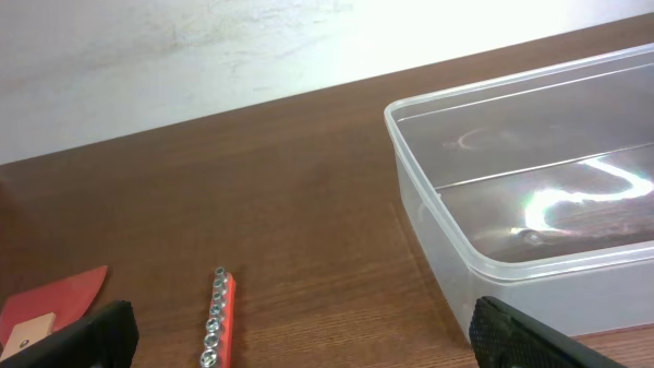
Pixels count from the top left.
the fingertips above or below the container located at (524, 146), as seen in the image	below
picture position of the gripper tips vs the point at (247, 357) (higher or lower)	higher
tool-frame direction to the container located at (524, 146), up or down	down
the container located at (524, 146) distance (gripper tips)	31.5 centimeters
